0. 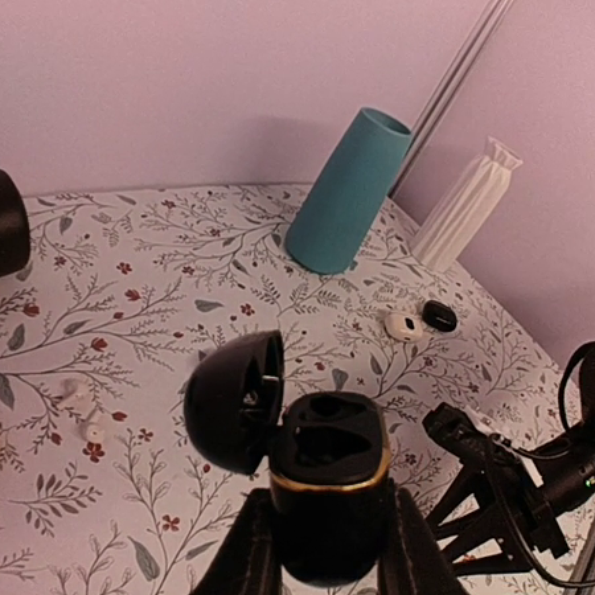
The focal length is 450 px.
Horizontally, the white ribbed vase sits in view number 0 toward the right.
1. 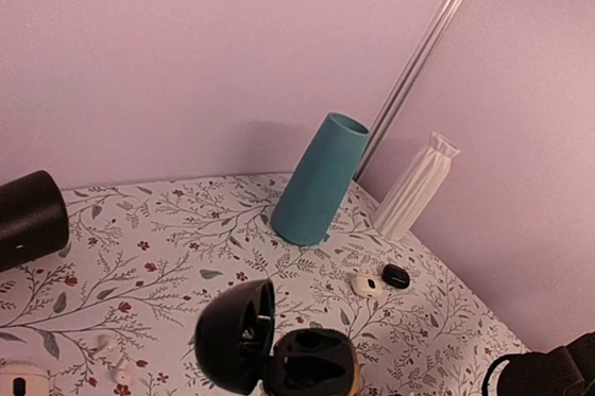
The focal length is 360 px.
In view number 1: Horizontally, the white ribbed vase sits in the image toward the right.
